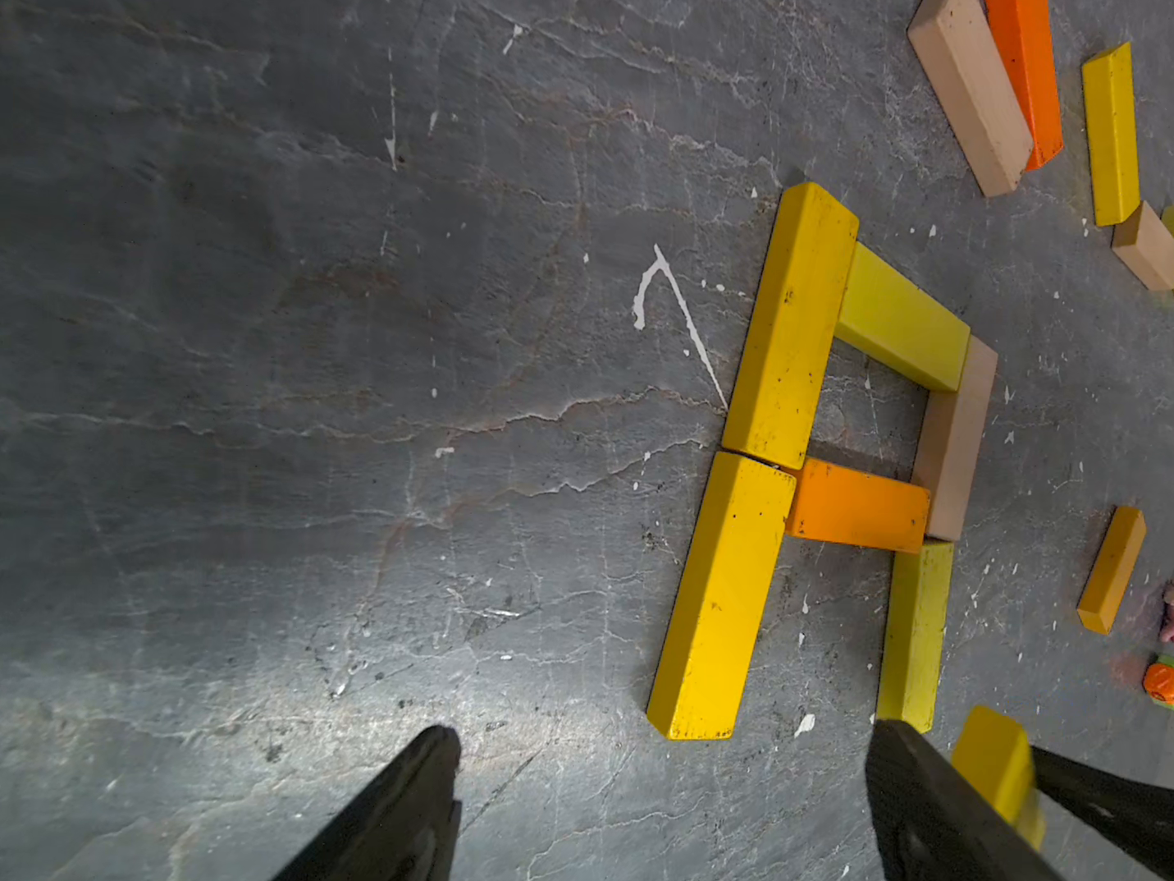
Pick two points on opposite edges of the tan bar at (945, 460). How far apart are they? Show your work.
True span: about 9.0 cm
Opposite edges: (929, 536), (973, 335)
Span in pixels = sqrt((973 - 929)^2 + (536 - 335)^2) = 206 px
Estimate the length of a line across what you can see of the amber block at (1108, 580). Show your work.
True span: about 9.5 cm
Opposite edges: (1090, 630), (1136, 508)
Span in pixels = sqrt((1136 - 1090)^2 + (630 - 508)^2) = 130 px
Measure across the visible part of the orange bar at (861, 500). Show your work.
True span: about 2.8 cm
Opposite edges: (852, 544), (867, 473)
Span in pixels = sqrt((867 - 852)^2 + (544 - 473)^2) = 73 px
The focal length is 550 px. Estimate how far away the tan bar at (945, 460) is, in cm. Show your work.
Depth = focal length * true span / span in pixels = 550 * 9.0 / 206 = 24.0 cm
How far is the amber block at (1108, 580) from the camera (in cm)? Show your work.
Depth = focal length * true span / span in pixels = 550 * 9.5 / 130 = 40.2 cm
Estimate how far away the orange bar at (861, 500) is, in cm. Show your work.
Depth = focal length * true span / span in pixels = 550 * 2.8 / 73 = 21.1 cm
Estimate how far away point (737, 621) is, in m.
0.19
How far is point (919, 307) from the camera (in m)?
0.23
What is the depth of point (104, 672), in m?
0.11
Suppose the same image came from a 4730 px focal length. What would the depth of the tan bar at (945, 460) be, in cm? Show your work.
Depth = focal length * true span / span in pixels = 4730 * 9.0 / 206 = 206.7 cm
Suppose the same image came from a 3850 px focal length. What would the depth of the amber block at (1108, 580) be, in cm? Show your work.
Depth = focal length * true span / span in pixels = 3850 * 9.5 / 130 = 281.3 cm
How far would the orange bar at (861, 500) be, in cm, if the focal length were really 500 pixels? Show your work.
Depth = focal length * true span / span in pixels = 500 * 2.8 / 73 = 19.2 cm
